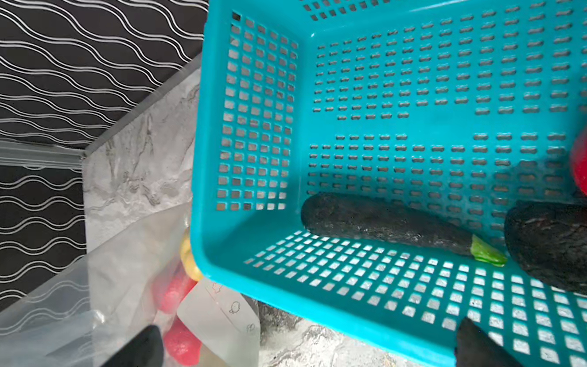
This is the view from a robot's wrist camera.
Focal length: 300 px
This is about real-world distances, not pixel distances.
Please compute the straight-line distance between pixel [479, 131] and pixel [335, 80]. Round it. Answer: 6 inches.
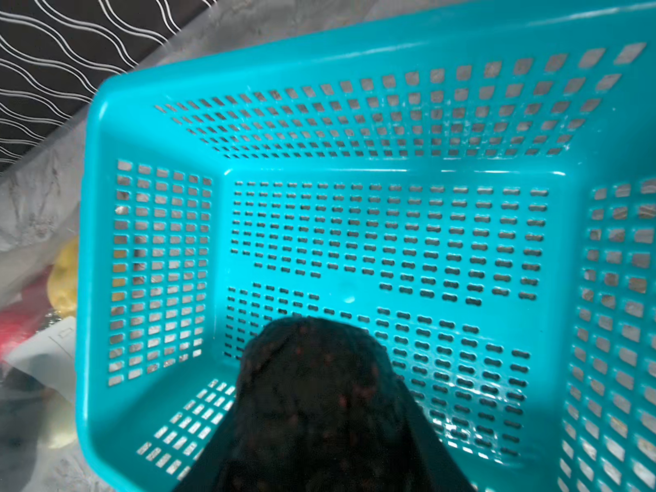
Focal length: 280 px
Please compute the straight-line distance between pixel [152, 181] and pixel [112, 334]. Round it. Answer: 5 inches.
